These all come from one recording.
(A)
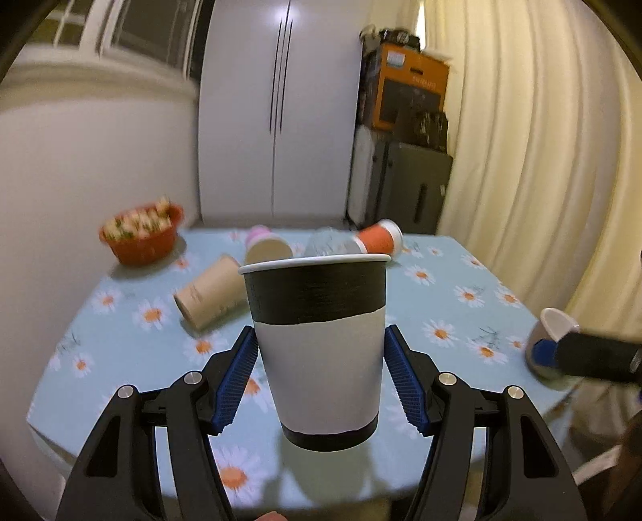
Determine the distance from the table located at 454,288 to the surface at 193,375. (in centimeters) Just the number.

43.4

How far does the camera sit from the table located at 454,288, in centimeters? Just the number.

40.2

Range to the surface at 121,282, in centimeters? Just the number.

32.3

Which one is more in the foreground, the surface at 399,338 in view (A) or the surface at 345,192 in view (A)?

surface at 399,338 in view (A)

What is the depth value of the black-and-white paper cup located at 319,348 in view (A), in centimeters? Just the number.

8.9

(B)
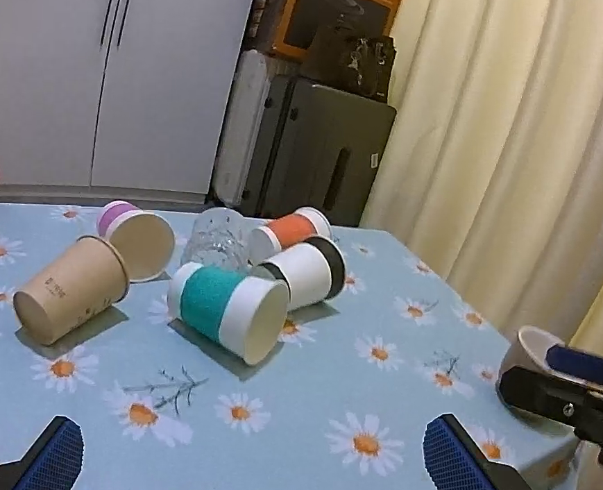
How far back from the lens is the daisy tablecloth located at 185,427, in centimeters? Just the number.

27.3

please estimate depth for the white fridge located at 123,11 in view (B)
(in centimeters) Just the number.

131.1

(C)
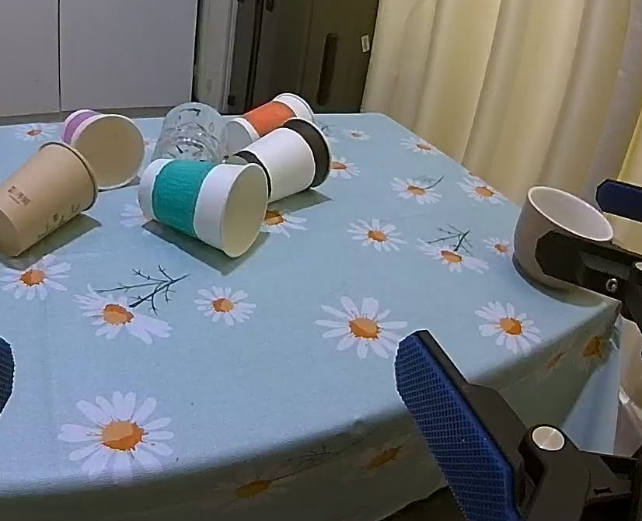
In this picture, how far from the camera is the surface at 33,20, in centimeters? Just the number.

124.2

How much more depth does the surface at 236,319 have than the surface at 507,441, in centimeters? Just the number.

24.6

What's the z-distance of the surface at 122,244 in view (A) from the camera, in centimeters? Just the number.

30.9

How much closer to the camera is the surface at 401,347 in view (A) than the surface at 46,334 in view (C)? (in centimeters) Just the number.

17.3

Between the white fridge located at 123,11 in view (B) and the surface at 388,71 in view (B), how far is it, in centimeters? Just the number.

96.8

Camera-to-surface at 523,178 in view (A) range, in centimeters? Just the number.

69.1

